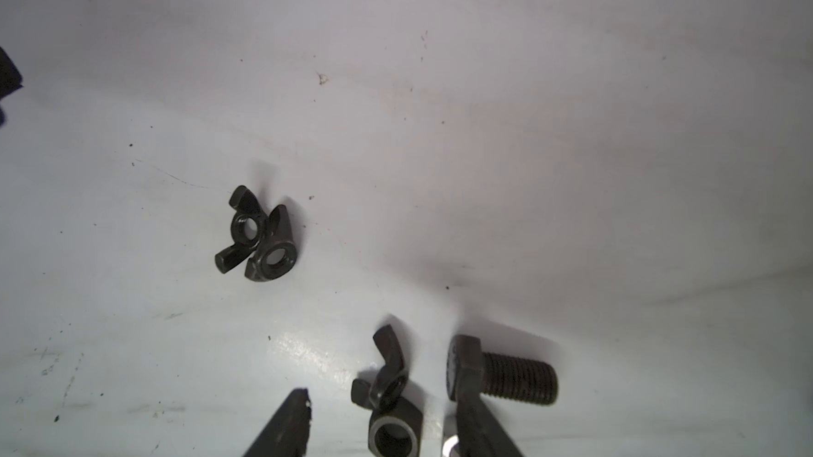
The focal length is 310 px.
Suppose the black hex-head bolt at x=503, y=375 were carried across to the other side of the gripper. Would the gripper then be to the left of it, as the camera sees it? no
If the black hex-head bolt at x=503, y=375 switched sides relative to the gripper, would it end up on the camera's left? yes
